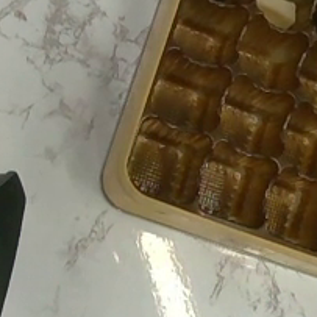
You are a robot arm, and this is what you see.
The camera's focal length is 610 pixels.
Q: What's the depth to the gold tray seen at (x=241, y=114)?
[A] 23.6 centimetres [B] 38.7 centimetres [C] 63.4 centimetres [D] 103.9 centimetres
A: B
Q: Estimate the camera's range to pixel (x=160, y=164).
[A] 38.1 centimetres [B] 19.2 centimetres [C] 9.6 centimetres
A: A
Q: I'd like the distance from the camera to pixel (x=261, y=163).
[A] 26.2 centimetres [B] 18.0 centimetres [C] 38.1 centimetres [D] 12.3 centimetres
A: C
Q: what is distance between pixel (x=258, y=38) and the gold tray seen at (x=241, y=114)
[A] 8.1 centimetres [B] 5.2 centimetres [C] 3.3 centimetres
A: B
Q: Next, the distance between pixel (x=303, y=158) and pixel (x=241, y=58).
[A] 3.7 centimetres [B] 7.7 centimetres
A: B
